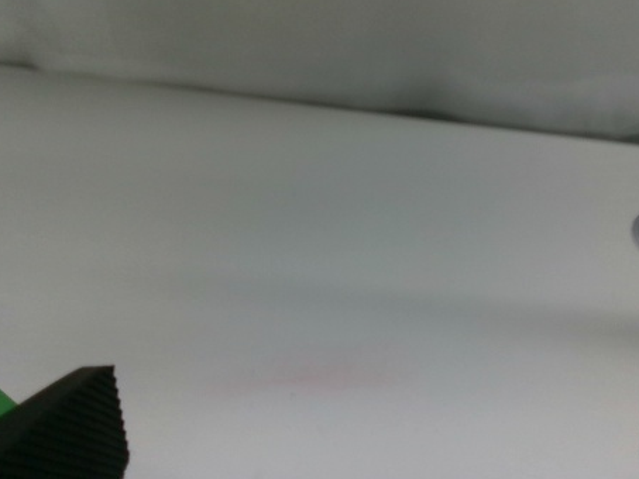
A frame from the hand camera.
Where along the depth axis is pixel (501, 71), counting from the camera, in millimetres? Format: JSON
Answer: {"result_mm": 560}
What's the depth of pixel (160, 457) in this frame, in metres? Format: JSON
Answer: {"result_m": 0.428}
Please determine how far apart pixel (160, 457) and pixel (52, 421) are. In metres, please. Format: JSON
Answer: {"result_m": 0.354}
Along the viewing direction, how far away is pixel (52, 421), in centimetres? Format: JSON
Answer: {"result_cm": 10.0}
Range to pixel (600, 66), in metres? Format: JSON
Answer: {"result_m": 0.549}
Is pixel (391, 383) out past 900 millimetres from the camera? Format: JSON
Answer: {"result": false}
